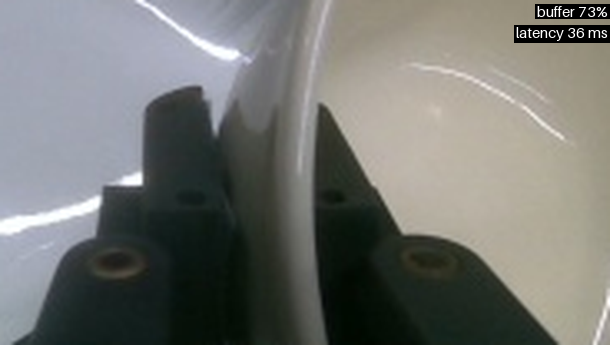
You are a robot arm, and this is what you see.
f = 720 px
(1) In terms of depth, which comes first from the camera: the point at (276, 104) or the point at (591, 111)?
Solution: Closer: the point at (276, 104)
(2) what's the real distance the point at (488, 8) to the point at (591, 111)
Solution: Roughly 1.3 in in a straight line.
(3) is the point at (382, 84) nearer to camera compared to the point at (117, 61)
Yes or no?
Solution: yes
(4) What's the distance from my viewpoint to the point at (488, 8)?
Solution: 6.0 in, roughly.
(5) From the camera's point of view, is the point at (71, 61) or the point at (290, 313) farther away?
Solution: The point at (71, 61).
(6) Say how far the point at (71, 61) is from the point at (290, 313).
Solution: They're about 6.5 in apart.
